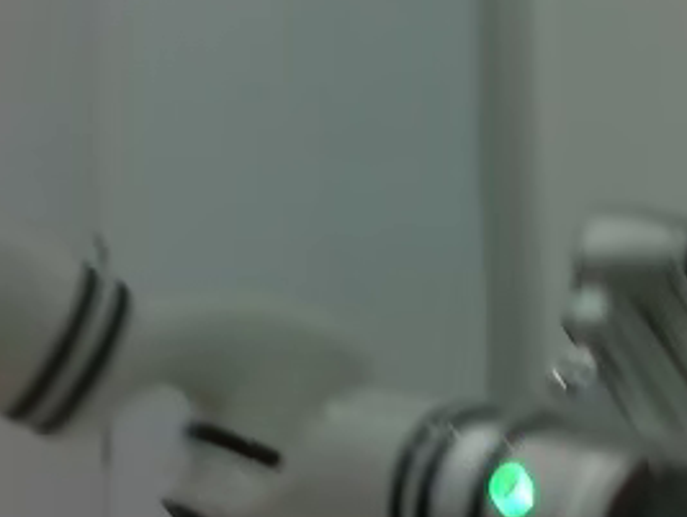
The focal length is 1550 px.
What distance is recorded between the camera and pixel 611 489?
41.5 cm

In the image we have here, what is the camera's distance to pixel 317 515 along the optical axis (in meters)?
0.505

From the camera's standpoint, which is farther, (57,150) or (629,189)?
(57,150)

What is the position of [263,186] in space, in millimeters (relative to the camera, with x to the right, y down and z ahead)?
(-77, -70, 1510)

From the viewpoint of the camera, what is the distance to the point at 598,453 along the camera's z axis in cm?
43.1

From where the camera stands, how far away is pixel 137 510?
4.745ft

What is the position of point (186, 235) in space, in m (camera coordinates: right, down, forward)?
(-0.151, -0.022, 1.510)

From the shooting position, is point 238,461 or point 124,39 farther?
point 124,39

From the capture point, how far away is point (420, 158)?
1503 millimetres

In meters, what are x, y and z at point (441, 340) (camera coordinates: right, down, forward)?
(0.094, 0.079, 1.488)

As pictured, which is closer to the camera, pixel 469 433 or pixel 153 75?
pixel 469 433

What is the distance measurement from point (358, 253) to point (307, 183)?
0.084m

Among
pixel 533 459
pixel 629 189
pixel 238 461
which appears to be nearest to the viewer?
pixel 533 459

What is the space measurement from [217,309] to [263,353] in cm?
2.3

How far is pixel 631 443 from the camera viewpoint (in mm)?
442

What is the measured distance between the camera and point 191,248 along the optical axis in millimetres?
1509

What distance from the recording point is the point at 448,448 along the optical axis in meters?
0.469

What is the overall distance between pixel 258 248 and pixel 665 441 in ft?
3.475

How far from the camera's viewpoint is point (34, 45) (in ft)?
5.009

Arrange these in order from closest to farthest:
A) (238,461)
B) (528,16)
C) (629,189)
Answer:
1. (238,461)
2. (629,189)
3. (528,16)

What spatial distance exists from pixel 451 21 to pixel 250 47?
197 mm

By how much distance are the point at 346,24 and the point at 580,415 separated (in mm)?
1084

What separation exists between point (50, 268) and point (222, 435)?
82mm
